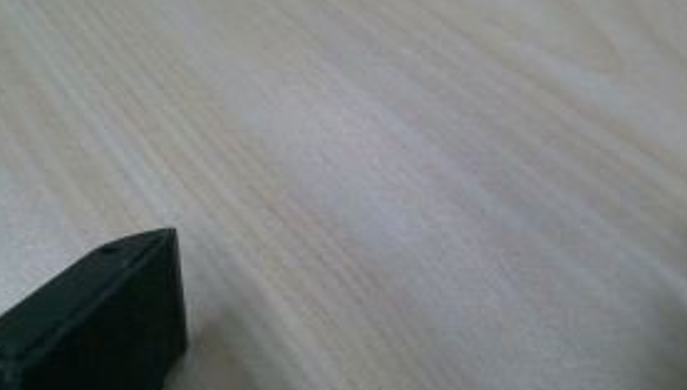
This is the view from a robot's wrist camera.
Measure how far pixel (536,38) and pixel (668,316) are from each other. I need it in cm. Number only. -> 7.1
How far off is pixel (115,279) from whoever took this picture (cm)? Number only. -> 6.8
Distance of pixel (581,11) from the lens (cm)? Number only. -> 13.1
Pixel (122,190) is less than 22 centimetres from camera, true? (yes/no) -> yes
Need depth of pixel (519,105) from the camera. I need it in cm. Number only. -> 11.9
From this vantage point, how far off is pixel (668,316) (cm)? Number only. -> 9.5
